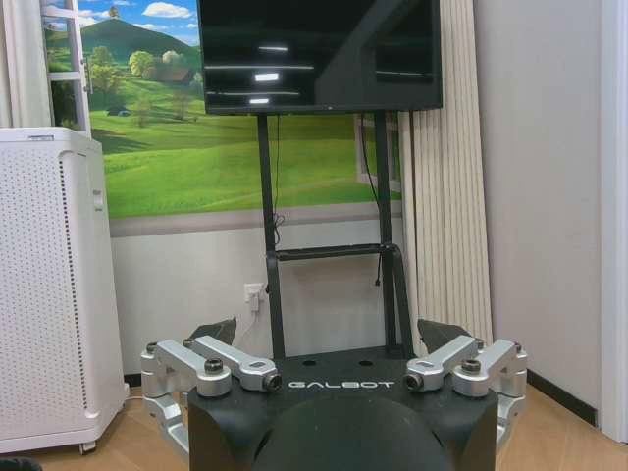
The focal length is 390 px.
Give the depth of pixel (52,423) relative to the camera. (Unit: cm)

Roughly 119.7 cm.

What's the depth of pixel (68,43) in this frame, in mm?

Roughly 1594 mm.

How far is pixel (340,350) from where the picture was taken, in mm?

Roughly 1833 mm.

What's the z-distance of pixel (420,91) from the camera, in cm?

Roughly 155.6 cm.

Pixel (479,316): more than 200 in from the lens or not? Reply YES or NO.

NO.

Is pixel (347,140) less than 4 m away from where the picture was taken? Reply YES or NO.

YES.

